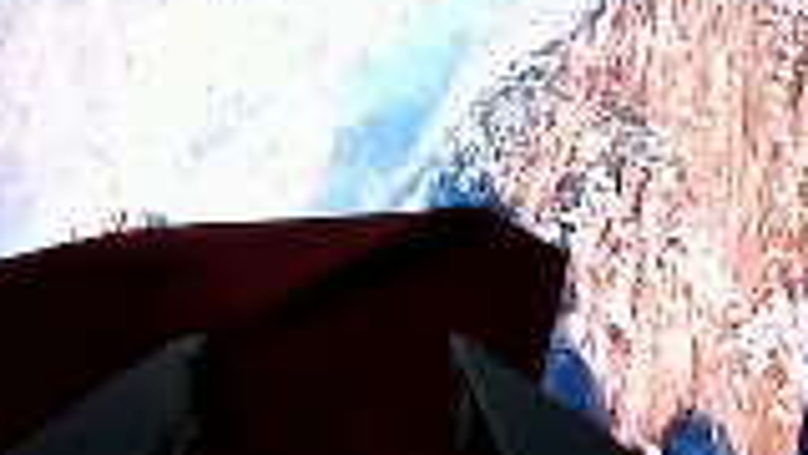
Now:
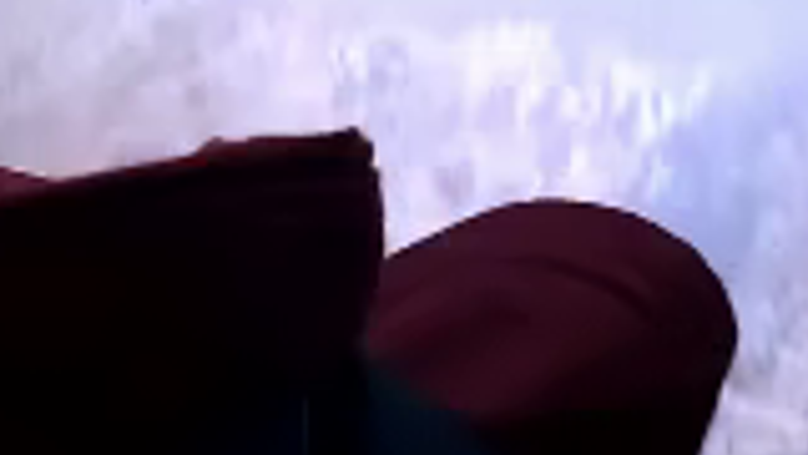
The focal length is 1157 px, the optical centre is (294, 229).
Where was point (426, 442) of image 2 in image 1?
on the gripper
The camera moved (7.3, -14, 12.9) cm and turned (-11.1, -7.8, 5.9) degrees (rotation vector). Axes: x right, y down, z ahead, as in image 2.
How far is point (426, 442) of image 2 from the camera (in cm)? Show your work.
Match in image 1: it moves with the camera, so can't triangulate
Estimated depth: about 12.7 cm
